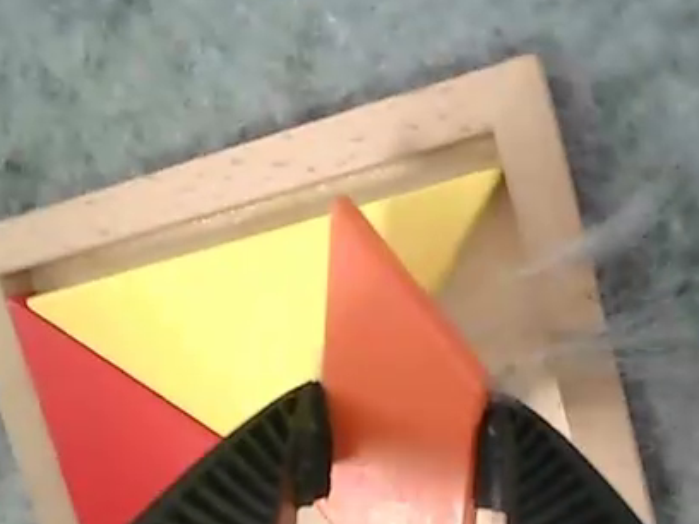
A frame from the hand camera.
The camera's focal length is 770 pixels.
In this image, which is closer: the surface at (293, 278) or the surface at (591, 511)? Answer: The surface at (591, 511) is in front.
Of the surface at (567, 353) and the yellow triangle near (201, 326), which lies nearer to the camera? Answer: Should be the surface at (567, 353).
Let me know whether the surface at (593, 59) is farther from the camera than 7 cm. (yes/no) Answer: yes
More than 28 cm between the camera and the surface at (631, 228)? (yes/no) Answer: no
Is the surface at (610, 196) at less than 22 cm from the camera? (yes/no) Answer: yes
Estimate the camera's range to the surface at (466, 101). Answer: 12.5 cm, roughly.
